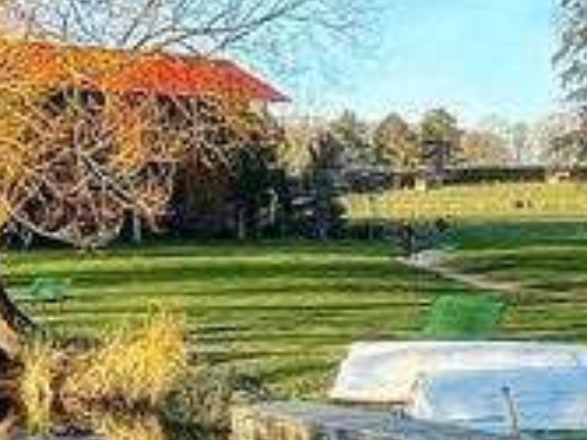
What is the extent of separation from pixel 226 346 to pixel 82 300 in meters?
8.68

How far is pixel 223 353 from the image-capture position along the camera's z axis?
66.6 feet

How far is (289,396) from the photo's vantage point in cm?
1696

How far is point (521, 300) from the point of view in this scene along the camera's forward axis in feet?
97.2

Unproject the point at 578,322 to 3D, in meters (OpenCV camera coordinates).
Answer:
(3.49, 1.25, 24.39)

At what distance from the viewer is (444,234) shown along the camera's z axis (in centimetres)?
5473

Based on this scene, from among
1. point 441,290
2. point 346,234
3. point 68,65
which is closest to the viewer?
point 68,65

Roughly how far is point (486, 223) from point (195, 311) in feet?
131

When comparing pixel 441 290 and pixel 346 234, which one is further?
pixel 346 234

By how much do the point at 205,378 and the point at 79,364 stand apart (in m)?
1.90

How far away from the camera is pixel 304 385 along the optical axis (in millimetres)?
17341

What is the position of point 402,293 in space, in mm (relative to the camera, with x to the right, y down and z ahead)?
(1750, 1191, 31843)

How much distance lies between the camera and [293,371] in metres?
18.3

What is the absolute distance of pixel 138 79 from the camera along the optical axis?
64.8 ft

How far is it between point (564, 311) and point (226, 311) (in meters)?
4.58

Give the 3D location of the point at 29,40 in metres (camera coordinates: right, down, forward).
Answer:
(-2.60, -1.76, 19.09)

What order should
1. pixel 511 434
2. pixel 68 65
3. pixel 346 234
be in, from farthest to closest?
pixel 346 234 → pixel 68 65 → pixel 511 434

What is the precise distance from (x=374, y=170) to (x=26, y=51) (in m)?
52.3

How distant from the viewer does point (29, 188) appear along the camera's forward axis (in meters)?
19.7

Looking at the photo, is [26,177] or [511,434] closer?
[511,434]

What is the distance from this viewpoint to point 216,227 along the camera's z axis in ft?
170

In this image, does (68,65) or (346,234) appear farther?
(346,234)

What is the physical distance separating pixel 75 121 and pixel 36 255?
79.0 ft
